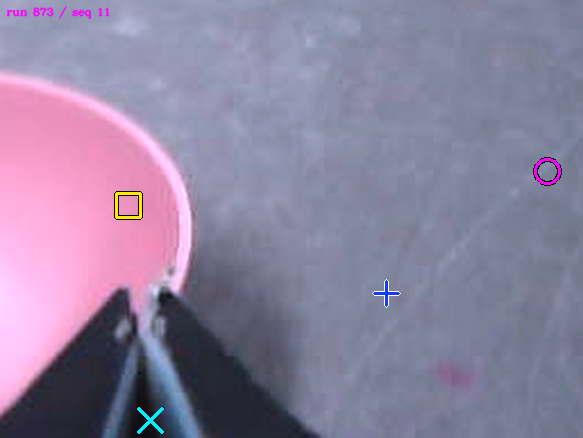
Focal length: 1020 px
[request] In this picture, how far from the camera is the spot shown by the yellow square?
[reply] about 254 mm
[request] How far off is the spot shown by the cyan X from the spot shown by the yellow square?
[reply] about 142 mm
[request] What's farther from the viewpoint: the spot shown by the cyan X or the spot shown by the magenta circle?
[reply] the spot shown by the magenta circle
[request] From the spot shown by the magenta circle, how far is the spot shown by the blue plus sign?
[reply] about 97 mm
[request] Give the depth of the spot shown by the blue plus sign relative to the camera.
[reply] about 334 mm
